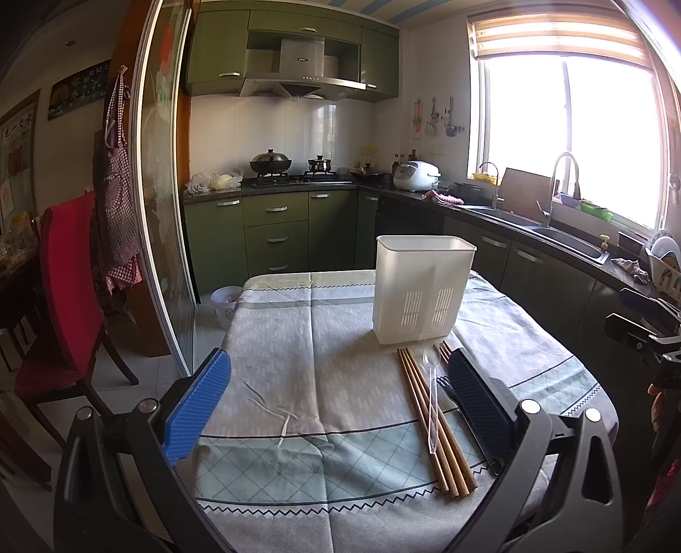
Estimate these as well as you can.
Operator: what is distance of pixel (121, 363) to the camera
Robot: That's 927 mm.
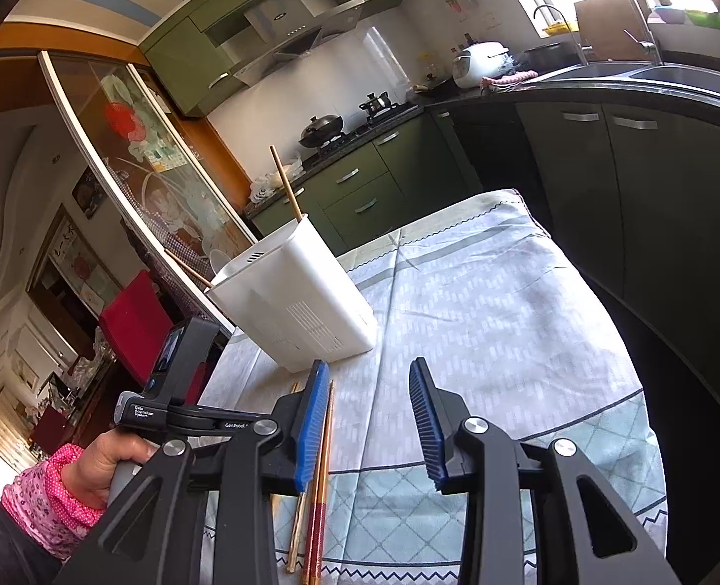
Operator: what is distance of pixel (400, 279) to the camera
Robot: That's 411 mm.
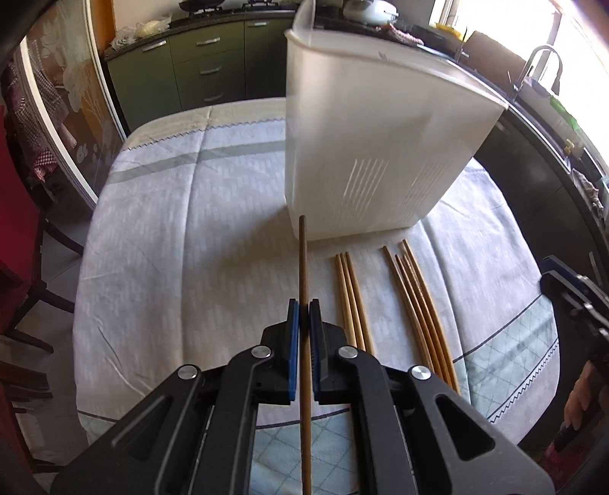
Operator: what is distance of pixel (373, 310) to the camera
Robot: That's 182 mm.
